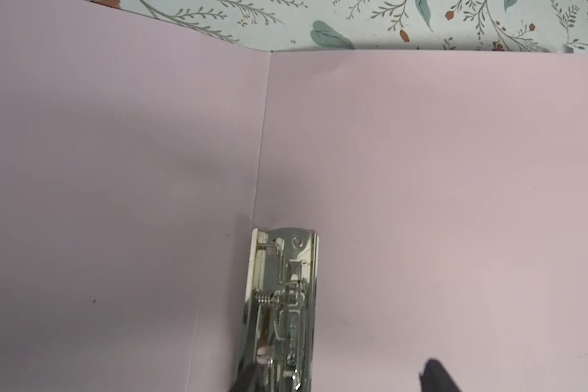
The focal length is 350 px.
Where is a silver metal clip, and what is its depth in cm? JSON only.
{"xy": [281, 288], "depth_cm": 16.9}
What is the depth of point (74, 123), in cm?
17.3
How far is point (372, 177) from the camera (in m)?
0.200
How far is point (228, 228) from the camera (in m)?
0.181
